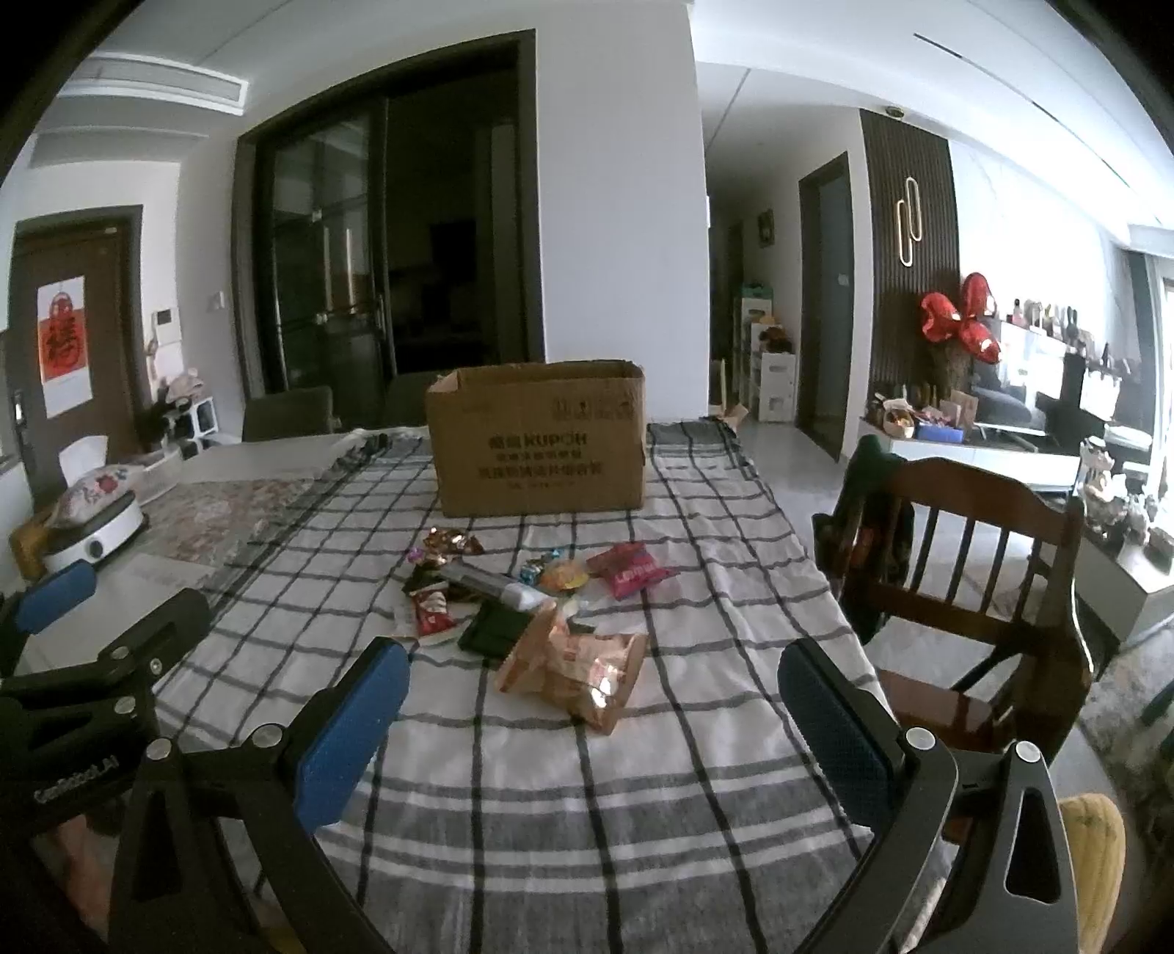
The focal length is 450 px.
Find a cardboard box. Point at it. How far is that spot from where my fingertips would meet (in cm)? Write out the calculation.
Where the fingertips would meet: pixel (598, 630), depth ≈ 12.9 cm
Cardboard box: pixel (539, 439), depth ≈ 47.0 cm
Ahead = object depth - fingertip depth = 47.0 - 12.9 = 34.1 cm
Right of the fingertips ≈ -5.8 cm
Down from the fingertips ≈ -10.5 cm
Distance = √(ahead² + right² + down²) = √(34.1² + (-5.8)² + (-10.5)²) = 36.1 cm
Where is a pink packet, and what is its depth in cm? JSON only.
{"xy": [629, 569], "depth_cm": 36.5}
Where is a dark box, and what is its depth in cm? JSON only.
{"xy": [500, 627], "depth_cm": 31.9}
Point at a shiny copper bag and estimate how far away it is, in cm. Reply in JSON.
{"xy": [579, 663], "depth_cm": 25.3}
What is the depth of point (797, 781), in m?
0.20
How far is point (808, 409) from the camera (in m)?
3.35
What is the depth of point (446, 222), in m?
1.54
